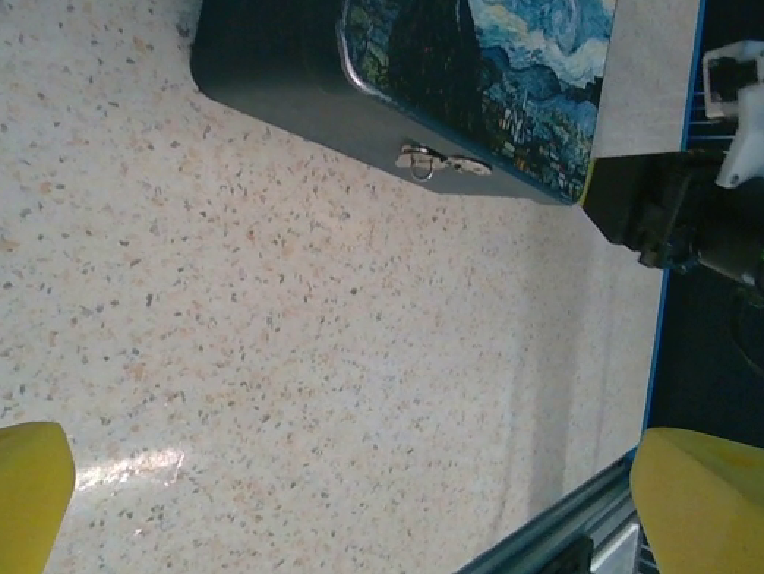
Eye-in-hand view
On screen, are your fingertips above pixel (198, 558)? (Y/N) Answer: Y.
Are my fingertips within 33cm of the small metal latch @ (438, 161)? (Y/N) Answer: Y.
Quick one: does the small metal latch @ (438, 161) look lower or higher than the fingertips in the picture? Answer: Higher.
